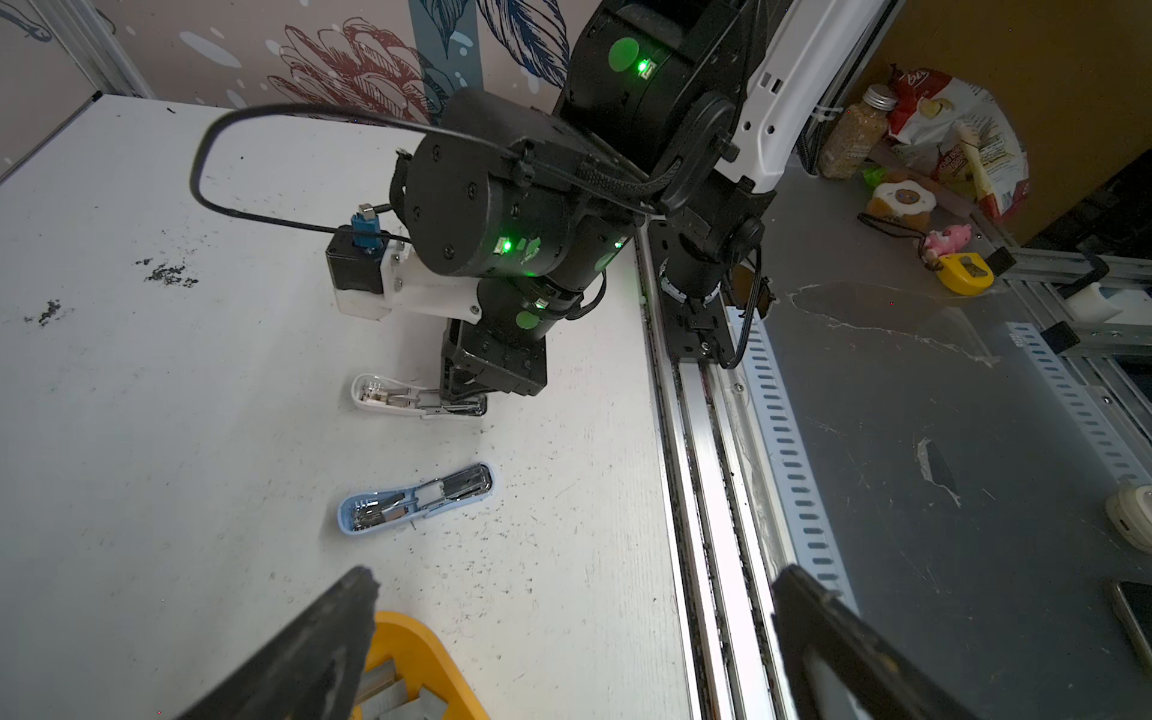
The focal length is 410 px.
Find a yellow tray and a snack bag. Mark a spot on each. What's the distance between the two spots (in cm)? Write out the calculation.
Yellow tray: pixel (405, 643), depth ≈ 24.2 cm
Snack bag: pixel (950, 128), depth ≈ 55.8 cm
Gap in the image plane ≈ 76.7 cm
Depth gap = 55.8 - 24.2 = 31.6 cm
Distance = √(gap in the image plane² + depth gap²) = √(76.7² + 31.6²) = 83.0 cm
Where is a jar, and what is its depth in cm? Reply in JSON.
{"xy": [861, 126], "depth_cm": 57.6}
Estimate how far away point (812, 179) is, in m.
0.628
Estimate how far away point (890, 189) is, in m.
0.585
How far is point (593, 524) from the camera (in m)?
0.334
